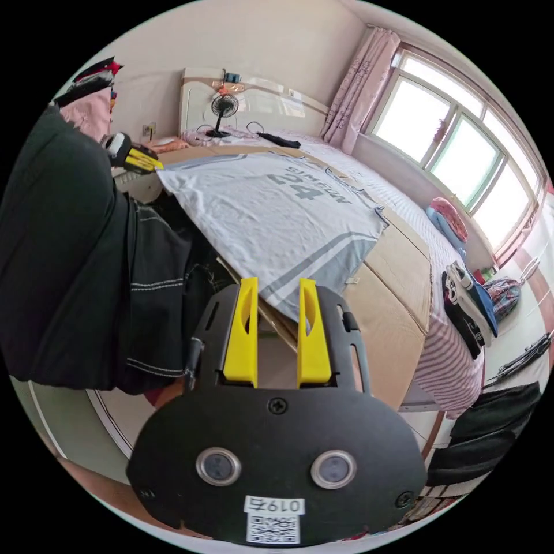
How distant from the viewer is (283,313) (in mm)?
240

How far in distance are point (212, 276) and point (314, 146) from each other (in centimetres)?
195.1

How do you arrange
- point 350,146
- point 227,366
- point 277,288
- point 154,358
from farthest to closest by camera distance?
1. point 350,146
2. point 277,288
3. point 154,358
4. point 227,366

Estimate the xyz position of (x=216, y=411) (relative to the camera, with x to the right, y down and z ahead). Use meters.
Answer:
(-0.020, 0.043, 0.042)

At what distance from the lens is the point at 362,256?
375mm

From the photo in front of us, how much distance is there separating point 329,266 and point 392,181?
2477 millimetres

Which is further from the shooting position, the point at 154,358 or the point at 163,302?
the point at 163,302

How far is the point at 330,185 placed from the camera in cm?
64.9

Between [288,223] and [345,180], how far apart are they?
2.446 feet

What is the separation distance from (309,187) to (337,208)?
5.47 inches

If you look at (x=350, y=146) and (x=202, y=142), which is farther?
(x=350, y=146)

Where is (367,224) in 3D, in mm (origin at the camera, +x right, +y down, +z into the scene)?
(322, -203, 516)

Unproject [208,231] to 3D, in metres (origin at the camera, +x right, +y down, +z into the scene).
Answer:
(-0.140, -0.099, 0.301)

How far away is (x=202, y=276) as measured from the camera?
275 millimetres

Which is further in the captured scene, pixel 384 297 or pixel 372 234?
pixel 372 234

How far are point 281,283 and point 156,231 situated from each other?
0.25m

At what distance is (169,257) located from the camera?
238 millimetres

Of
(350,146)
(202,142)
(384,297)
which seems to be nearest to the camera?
(384,297)

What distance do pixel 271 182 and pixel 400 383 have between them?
2.129 feet

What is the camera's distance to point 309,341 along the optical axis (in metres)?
0.07

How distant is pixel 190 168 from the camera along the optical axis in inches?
17.53

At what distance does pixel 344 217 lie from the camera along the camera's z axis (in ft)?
1.58

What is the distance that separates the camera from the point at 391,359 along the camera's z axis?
25.1cm
